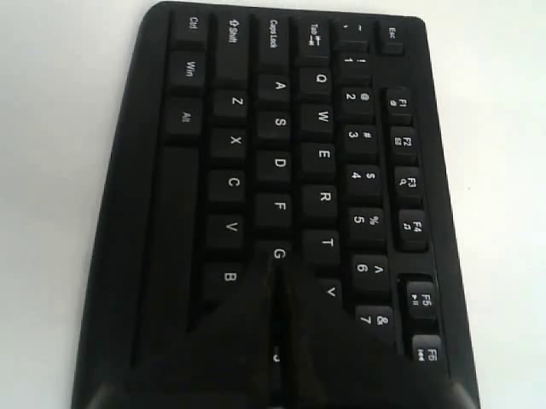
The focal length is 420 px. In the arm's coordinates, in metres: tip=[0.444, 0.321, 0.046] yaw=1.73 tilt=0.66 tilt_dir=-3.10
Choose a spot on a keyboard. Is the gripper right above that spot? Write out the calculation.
Keyboard: at (277, 134)
Where the gripper would land: (265, 308)
Error right in the picture ≈ 0.004 m
Error up in the picture ≈ 0.071 m
Picture right, in the arm's axes = (cos(yaw), sin(yaw)) = (cos(1.73), sin(1.73)) = (-0.159, 0.987)
Picture up, in the arm's axes = (-sin(yaw), cos(yaw)) = (-0.987, -0.159)
Move = error right × picture right + error up × picture up = 0.004 × (-0.159, 0.987) + 0.071 × (-0.987, -0.159) = (-0.071, -0.007) m
Target = tip + move = (0.444, 0.321) + (-0.071, -0.007) = (0.373, 0.314) m
Distance to move = √((-0.071)² + (-0.007)²) = 0.071 m
Lined up (within 0.02 m)? 0.071 ≥ 0.02, so no
